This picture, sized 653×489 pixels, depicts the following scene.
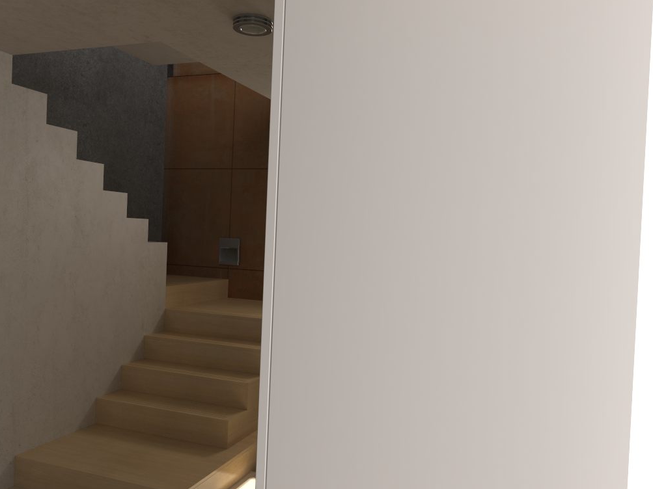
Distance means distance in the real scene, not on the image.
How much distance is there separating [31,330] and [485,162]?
3.33 meters

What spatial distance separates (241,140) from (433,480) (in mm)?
4944

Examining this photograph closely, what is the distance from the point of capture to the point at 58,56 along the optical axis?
4563 mm

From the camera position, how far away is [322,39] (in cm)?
100

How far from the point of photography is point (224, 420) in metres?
3.65

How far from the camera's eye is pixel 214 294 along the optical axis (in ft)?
17.7

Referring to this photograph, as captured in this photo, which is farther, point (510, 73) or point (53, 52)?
point (53, 52)

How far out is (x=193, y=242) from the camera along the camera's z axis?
5770 millimetres

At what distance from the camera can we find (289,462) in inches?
40.4

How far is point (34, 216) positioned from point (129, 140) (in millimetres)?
2103

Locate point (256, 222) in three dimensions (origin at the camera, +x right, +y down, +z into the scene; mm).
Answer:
(-666, -215, 5518)

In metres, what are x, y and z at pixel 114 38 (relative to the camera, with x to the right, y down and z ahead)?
(-1.06, -1.03, 2.89)

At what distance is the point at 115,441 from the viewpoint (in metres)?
3.70

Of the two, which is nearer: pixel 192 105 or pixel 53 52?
pixel 53 52

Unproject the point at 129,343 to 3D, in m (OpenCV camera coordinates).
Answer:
(-1.47, 0.74, 4.31)

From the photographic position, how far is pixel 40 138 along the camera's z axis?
347 cm

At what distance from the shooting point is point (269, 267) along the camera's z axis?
1.04 meters

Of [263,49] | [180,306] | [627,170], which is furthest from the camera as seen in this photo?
[180,306]

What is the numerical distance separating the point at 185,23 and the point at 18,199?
154 cm

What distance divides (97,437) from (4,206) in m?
1.58

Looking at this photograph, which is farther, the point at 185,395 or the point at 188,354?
the point at 188,354

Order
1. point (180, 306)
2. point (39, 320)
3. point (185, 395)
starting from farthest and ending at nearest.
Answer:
point (180, 306), point (185, 395), point (39, 320)

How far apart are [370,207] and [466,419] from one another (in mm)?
376
